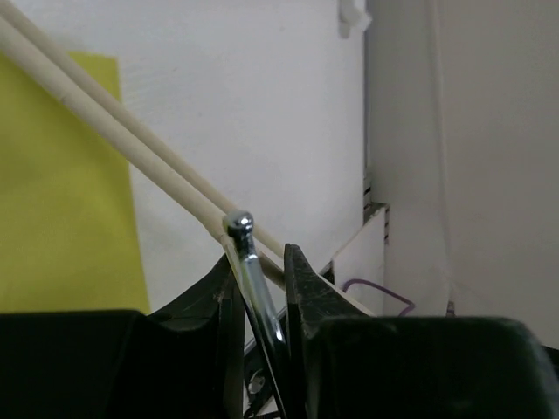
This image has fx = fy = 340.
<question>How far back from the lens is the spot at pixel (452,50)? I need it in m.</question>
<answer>Its depth is about 0.486 m.</answer>
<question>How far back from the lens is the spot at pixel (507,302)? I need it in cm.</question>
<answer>62.1 cm, roughly.</answer>
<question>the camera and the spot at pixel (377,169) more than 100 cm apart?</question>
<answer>no</answer>
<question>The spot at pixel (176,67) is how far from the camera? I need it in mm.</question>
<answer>The depth is 243 mm.</answer>
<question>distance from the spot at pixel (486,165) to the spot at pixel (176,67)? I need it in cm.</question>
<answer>I'd say 49.2 cm.</answer>
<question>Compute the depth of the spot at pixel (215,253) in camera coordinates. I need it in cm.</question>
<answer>It's 31.2 cm away.</answer>
